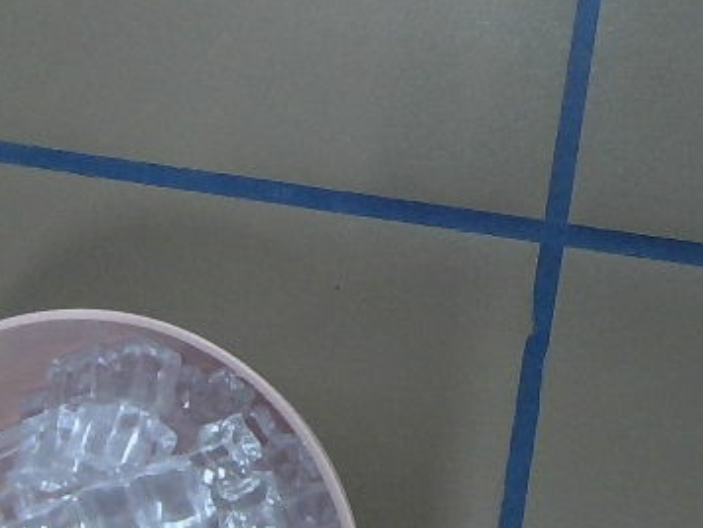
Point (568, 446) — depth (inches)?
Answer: 15.0 inches.
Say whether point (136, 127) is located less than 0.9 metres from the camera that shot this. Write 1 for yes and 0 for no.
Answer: 1
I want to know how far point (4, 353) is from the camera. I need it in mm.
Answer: 346 millimetres.
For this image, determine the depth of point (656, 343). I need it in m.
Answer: 0.377 metres.
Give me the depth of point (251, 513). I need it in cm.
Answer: 34.7 centimetres.
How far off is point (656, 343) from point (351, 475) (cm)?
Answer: 14.2 centimetres.
